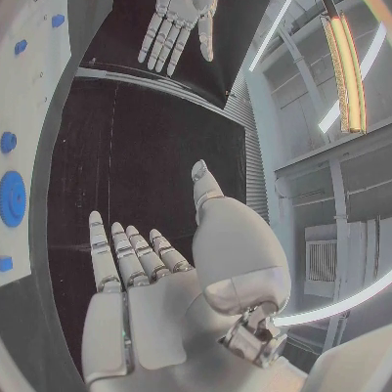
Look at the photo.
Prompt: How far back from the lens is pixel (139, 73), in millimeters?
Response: 704 mm

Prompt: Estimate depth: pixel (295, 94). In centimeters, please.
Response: 176.2 cm

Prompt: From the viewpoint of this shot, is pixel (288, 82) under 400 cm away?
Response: yep

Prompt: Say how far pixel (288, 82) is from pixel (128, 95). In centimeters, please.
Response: 275.3 cm

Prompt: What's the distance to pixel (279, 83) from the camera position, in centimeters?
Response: 189.3 cm

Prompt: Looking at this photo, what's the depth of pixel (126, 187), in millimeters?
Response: 594 mm

